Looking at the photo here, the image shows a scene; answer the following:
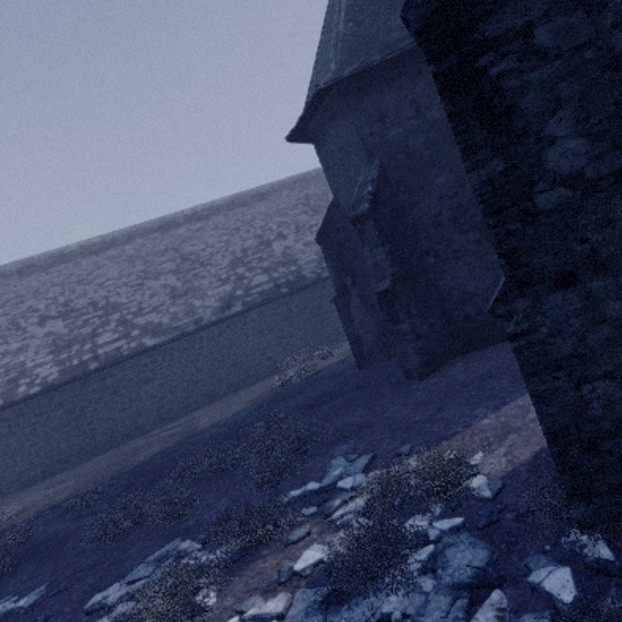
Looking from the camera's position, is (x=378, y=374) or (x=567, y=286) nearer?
(x=567, y=286)

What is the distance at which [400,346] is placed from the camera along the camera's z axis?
11.9 m

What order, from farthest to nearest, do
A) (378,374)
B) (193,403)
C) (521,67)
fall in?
(193,403)
(378,374)
(521,67)

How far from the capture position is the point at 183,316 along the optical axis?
21.7 m

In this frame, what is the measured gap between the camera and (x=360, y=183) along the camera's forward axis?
12165 mm

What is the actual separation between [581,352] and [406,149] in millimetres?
8493

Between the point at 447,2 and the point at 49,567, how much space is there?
36.0 feet

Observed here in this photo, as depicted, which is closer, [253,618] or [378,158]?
[253,618]

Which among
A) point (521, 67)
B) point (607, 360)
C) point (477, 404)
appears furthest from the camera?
point (477, 404)

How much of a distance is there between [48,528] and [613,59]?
45.9ft

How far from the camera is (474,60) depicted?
409cm

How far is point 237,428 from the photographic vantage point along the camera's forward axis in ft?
47.5

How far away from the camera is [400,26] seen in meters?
11.2

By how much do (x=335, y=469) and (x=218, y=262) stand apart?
673 inches

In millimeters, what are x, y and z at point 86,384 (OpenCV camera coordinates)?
(-8396, 2564, 20220)

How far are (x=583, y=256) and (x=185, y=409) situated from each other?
1894 cm

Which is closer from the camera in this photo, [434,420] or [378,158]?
[434,420]

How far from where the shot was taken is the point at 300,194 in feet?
92.0

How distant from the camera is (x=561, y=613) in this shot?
4043 millimetres

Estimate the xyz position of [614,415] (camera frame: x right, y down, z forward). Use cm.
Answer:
(259, 87, 434)

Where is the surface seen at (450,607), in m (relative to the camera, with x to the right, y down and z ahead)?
(1.18, 2.41, 4.58)

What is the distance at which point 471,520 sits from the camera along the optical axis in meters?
5.76

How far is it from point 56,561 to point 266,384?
32.6ft
